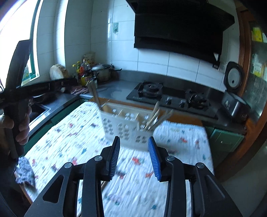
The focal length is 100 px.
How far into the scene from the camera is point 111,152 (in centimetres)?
8.7

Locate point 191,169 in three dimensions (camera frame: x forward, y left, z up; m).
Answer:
(0.066, -0.048, -0.046)

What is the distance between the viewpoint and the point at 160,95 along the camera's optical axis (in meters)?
0.82

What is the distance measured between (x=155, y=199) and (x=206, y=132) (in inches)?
24.34

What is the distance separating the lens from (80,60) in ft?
3.26

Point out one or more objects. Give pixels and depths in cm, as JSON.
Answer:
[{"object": "patterned white cloth", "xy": [70, 133], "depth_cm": 41.9}]

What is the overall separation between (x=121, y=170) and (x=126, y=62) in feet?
3.55

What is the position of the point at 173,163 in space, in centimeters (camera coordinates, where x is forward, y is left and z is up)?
(7.1, -3.3, -4.0)

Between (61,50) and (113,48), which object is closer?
(61,50)

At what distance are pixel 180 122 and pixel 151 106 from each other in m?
0.24

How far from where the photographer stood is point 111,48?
1.01 m

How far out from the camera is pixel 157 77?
1026 mm

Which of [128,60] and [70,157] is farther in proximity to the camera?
[128,60]

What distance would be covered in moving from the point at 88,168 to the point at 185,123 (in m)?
0.56

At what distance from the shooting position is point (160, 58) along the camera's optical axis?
929 millimetres

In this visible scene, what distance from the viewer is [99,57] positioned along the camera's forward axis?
1114 mm

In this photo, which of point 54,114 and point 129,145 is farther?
point 54,114

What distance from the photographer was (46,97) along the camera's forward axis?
694mm
